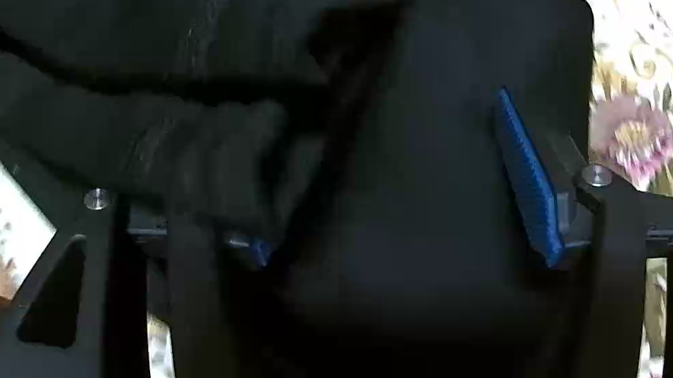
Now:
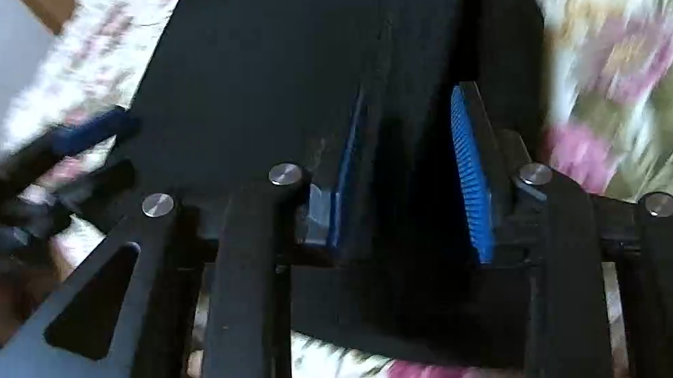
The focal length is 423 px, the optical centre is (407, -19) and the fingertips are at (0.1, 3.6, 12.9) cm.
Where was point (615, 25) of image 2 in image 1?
[628, 98]
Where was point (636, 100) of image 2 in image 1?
[639, 176]
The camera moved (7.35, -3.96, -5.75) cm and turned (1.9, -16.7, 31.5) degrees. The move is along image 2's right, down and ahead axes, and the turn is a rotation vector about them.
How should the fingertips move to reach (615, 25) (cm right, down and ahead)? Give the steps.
Match in image 1: (628, 98)
Lens distortion: too large to triangulate
Depth ≈ 21.1 cm
Right of the camera ≈ 11.4 cm
Down from the camera ≈ 2.4 cm
From the fingertips = (right, down, depth) - fingertips = (11.4, 2.4, 21.1) - (0.1, 3.6, 12.9) = (11.3, -1.2, 8.2) cm
If I closed now, would that point be between the fingertips? no
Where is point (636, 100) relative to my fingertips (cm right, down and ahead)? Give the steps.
Match in image 1: (639, 176)
Lens distortion: too large to triangulate
Depth ≈ 17.4 cm
Right of the camera ≈ 10.9 cm
Down from the camera ≈ 5.7 cm
From the fingertips = (right, down, depth) - fingertips = (10.9, 5.7, 17.4) - (0.1, 3.6, 12.9) = (10.8, 2.1, 4.5) cm
If I closed now, would that point be between the fingertips? no
